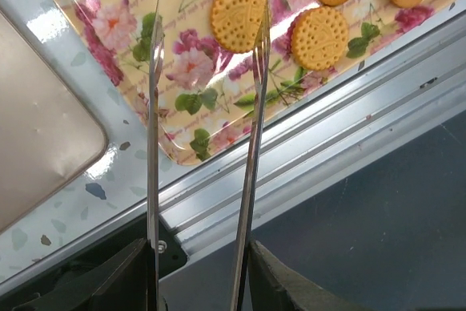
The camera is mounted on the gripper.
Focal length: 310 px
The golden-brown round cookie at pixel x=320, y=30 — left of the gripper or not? No
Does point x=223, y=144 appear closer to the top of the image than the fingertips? Yes
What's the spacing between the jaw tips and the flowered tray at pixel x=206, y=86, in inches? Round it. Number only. 6
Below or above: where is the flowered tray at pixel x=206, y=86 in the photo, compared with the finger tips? Above
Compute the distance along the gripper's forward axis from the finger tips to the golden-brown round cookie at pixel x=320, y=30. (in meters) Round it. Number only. 0.18
